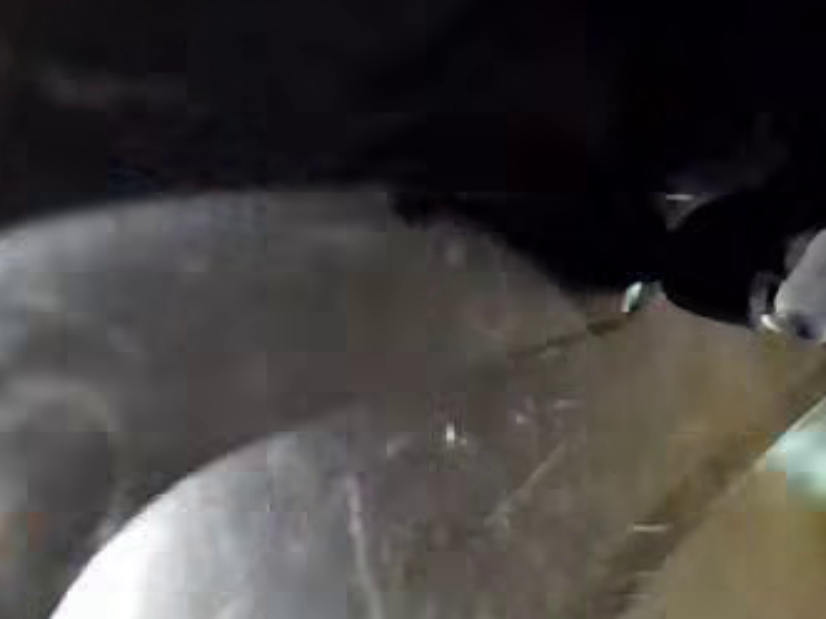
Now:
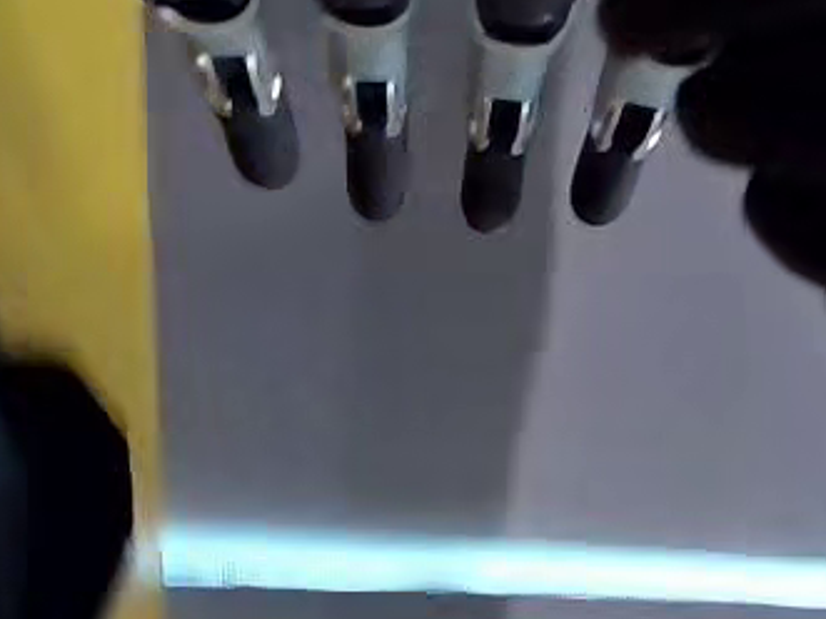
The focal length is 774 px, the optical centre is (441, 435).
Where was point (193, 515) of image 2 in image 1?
hidden
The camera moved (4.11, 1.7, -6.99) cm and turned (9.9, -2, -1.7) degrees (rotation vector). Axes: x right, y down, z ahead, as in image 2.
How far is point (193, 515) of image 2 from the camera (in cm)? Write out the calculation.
Same point in image 1: hidden, so can't triangulate
Depth by eye ~ 76.6 cm
